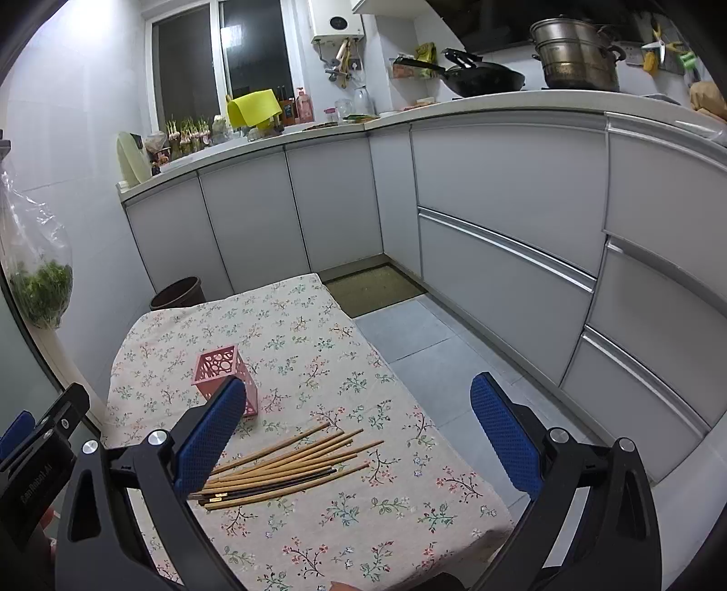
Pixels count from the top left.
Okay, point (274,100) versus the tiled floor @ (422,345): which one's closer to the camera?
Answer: the tiled floor @ (422,345)
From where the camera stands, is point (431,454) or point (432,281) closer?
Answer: point (431,454)
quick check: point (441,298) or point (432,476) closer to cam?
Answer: point (432,476)
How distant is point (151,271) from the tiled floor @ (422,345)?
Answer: 1.249 m
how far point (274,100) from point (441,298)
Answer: 1.334 m
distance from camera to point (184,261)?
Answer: 1.110 m
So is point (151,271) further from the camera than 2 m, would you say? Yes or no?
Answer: no
